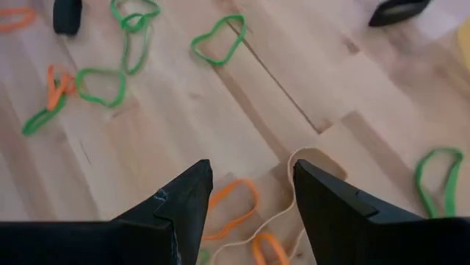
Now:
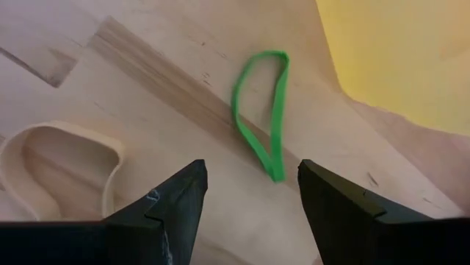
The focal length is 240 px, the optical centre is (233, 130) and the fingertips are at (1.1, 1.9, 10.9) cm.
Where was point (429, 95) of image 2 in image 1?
out of view
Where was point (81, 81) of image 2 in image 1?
[332, 134]
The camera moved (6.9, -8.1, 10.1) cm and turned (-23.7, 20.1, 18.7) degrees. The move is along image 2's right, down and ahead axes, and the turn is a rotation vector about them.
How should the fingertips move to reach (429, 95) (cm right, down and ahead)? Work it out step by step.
Match in image 1: out of view, so can't triangulate
Depth ≈ 15.4 cm
Right of the camera ≈ 12.8 cm
Down from the camera ≈ -2.3 cm
From the fingertips = (right, down, depth) − fingertips = (12.8, -2.3, 15.4) − (1.1, 1.9, 10.9) = (11.7, -4.2, 4.5) cm
Between the fingers? no
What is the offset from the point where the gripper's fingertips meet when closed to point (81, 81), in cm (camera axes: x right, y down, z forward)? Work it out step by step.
Match in image 1: (332, 134)
Lens distortion: small
Without the rotation = (332, 134) rotated by (23.7, -20.1, -18.7) degrees = (227, 14)
Shift in x = 227 − 81 = 146 px
Pixels from centre = 227 − 233 = -6 px
Depth = (focal length × move right − pixels from centre × move ahead) ÷ shift = (240 × 6.9 − (-6) × 10.1) ÷ 146 = (1656 − (-60.6)) ÷ 146 = 1716.6 ÷ 146 = 11.8 cm
Right of the camera = (x − centre x) × depth ÷ focal length = (81 − 233) × 11.8 ÷ 240 = -7.5 cm
Down from the camera = (y − centre y) × depth ÷ focal length = (81 − 130) × 11.8 ÷ 240 = -2.4 cm
From the fingertips = (right, down, depth) − fingertips = (-7.5, -2.4, 11.8) − (1.1, 1.9, 10.9) = (-8.6, -4.3, 0.9) cm
Between the fingers? no
